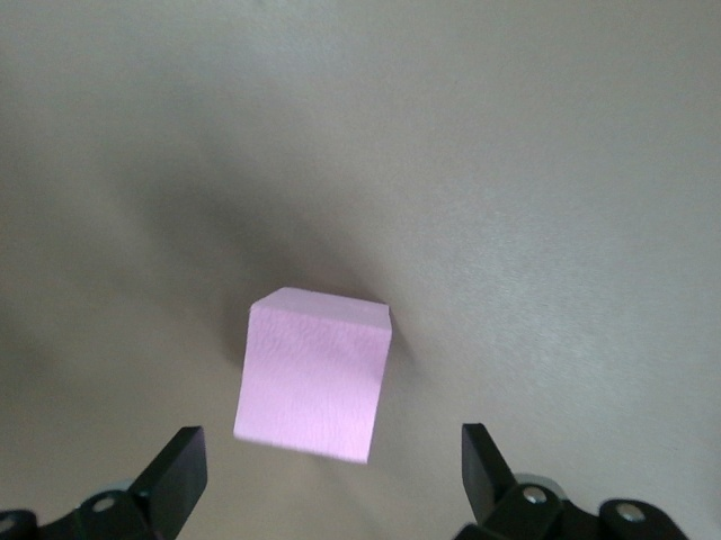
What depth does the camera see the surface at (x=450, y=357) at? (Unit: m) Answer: 0.241 m
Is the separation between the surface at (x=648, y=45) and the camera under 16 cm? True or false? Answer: false
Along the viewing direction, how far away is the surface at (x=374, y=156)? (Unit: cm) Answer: 23.2 cm
